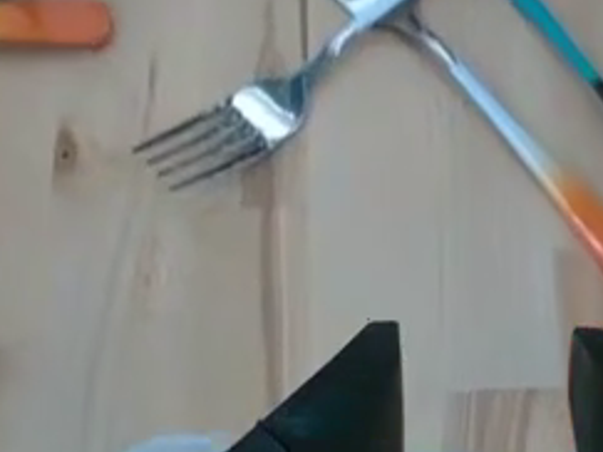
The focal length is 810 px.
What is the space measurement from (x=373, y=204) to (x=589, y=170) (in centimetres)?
8.3

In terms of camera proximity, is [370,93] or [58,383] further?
[370,93]

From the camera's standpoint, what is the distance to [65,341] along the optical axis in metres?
0.275

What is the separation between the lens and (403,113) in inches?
11.70

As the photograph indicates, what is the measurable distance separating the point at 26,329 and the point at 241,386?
2.85 inches

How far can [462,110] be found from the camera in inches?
11.70

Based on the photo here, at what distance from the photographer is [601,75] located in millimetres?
301

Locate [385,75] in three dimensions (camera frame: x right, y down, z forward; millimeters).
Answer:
(32, -57, 302)

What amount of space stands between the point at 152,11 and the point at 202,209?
81mm

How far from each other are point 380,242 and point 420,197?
0.022 m

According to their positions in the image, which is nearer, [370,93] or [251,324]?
[251,324]

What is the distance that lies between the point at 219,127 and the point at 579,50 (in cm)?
14.2

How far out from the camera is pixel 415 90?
0.984 ft

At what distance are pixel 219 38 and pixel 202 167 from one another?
0.170 ft

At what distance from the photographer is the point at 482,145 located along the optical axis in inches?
11.54

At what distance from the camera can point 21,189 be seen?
29.0cm

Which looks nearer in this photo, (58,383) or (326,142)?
(58,383)

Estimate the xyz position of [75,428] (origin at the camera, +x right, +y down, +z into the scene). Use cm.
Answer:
(-7.0, 6.4, 26.7)

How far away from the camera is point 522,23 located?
308 mm

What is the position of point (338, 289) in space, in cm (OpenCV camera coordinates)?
(1.4, 2.2, 27.9)

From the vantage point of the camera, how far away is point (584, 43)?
1.002ft
